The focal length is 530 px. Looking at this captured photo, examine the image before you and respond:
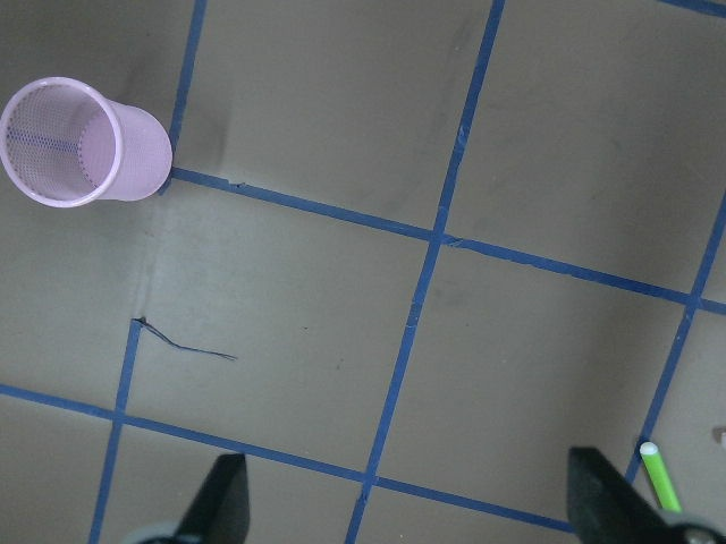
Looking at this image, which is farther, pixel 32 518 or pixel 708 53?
pixel 32 518

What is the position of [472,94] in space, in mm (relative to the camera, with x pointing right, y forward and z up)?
(92, 451, 152)

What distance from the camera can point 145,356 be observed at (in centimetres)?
49.4

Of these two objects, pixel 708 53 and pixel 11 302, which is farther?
pixel 11 302

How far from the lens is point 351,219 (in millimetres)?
469

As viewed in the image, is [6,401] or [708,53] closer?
[708,53]

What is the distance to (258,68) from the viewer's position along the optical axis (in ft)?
1.49

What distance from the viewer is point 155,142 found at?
43.3 cm

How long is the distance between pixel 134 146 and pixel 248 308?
0.17 meters

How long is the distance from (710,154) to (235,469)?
19.02 inches

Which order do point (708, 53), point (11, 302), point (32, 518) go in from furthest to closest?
1. point (32, 518)
2. point (11, 302)
3. point (708, 53)

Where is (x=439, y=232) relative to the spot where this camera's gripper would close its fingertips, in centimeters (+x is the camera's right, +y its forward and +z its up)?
(5.4, 30.9, 9.3)

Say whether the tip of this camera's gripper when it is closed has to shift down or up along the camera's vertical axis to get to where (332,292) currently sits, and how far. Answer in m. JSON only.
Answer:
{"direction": "up", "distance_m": 0.039}

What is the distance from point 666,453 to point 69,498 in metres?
0.58

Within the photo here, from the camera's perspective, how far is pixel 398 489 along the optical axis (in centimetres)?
50.5

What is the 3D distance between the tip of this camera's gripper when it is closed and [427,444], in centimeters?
35.7

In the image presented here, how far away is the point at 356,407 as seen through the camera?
19.47 inches

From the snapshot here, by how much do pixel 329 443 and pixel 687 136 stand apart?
42.1cm

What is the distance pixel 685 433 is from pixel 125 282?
1.761 ft

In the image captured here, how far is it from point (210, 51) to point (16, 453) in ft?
1.40

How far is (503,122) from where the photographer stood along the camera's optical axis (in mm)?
454

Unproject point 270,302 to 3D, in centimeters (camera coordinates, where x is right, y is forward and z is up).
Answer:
(-8.7, 48.2, -2.7)

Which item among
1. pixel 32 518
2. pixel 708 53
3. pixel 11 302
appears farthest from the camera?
pixel 32 518

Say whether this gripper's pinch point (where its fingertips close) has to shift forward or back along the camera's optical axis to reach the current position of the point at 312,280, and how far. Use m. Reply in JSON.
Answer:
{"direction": "forward", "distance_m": 0.318}

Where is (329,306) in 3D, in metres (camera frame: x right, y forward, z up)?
(-0.033, 0.481, -0.031)

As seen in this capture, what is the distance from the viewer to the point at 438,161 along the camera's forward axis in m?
0.46

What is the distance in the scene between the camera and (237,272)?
0.48 metres
